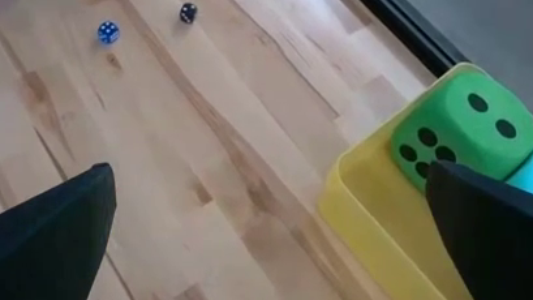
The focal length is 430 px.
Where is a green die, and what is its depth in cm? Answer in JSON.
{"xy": [469, 128], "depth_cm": 31.0}
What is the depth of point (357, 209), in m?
0.285
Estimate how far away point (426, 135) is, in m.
0.331
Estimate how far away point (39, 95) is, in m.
0.347
